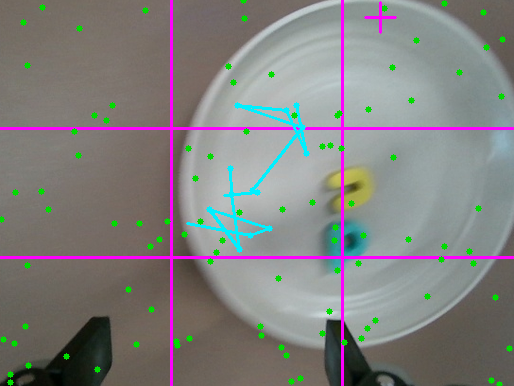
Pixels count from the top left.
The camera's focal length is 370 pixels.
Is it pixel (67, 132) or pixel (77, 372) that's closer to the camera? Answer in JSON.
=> {"answer": "pixel (77, 372)"}
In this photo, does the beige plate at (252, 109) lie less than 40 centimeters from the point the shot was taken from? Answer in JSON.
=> {"answer": true}
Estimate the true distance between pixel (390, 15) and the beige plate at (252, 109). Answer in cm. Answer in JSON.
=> {"answer_cm": 8.8}
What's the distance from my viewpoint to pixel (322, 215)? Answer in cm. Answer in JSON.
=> {"answer_cm": 22.8}
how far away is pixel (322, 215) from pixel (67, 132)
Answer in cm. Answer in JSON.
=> {"answer_cm": 15.8}
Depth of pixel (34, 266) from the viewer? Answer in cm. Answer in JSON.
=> {"answer_cm": 21.6}
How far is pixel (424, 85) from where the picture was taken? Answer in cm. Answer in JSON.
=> {"answer_cm": 21.7}
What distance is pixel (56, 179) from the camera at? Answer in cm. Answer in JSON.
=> {"answer_cm": 20.9}
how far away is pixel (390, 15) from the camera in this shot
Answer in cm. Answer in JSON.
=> {"answer_cm": 19.5}
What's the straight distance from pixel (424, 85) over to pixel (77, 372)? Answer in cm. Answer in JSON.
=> {"answer_cm": 22.3}
